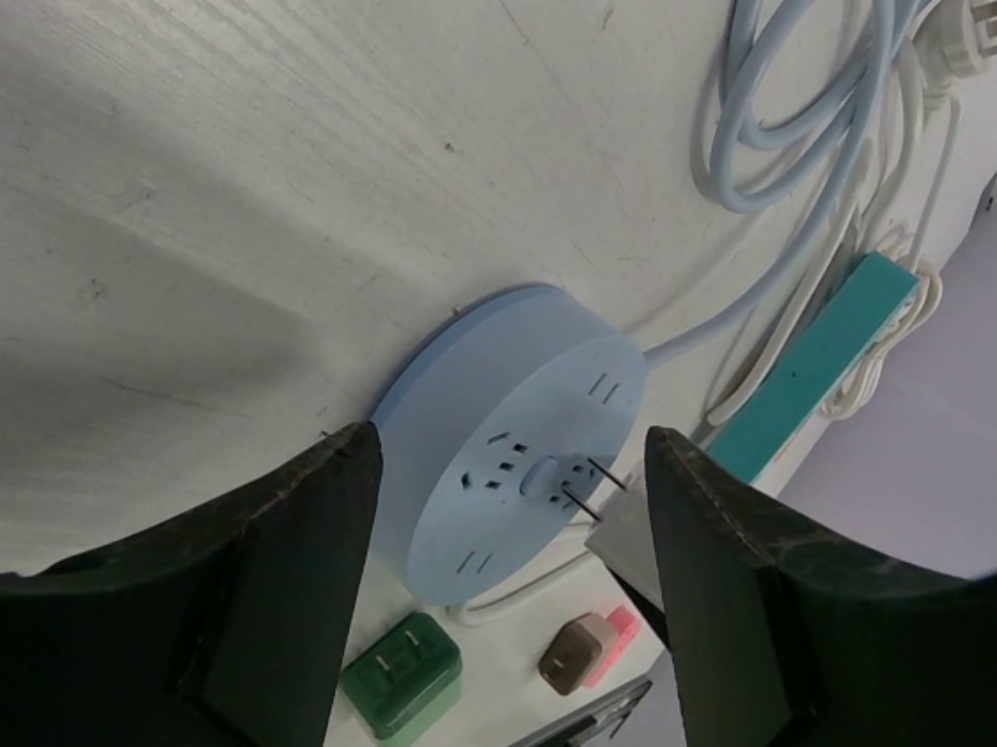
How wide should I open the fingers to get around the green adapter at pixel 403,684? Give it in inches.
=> 1.6 inches
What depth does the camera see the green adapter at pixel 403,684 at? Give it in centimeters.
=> 25.1 centimeters
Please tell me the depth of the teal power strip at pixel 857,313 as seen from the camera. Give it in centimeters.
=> 39.3 centimeters
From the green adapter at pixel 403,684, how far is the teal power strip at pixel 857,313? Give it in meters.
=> 0.307 meters
